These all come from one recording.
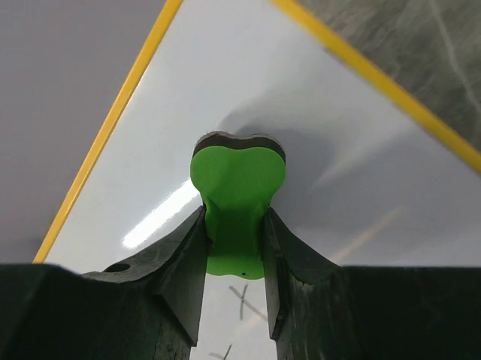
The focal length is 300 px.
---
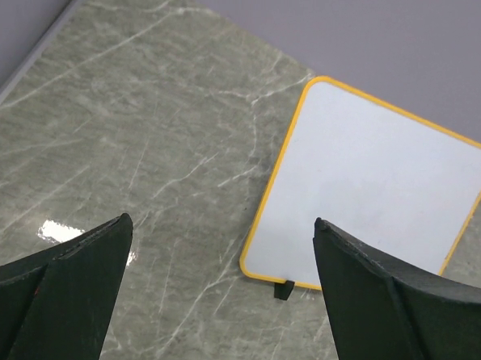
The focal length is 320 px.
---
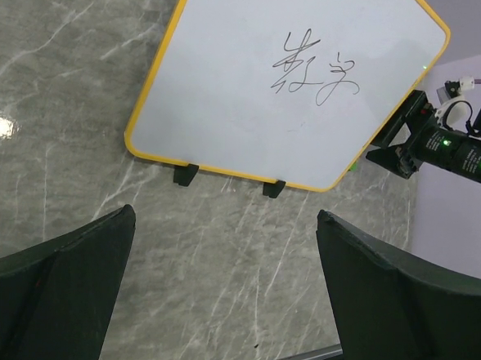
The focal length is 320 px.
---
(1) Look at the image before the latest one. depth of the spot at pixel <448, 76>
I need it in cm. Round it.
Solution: 60 centimetres
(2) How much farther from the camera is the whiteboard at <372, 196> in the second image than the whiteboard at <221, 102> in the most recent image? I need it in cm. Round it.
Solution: 11 centimetres
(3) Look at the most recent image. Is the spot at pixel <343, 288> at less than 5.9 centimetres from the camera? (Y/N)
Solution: N
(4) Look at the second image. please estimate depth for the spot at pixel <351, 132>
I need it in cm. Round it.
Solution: 42 centimetres
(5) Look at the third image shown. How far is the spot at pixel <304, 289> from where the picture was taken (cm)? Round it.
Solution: 55 centimetres
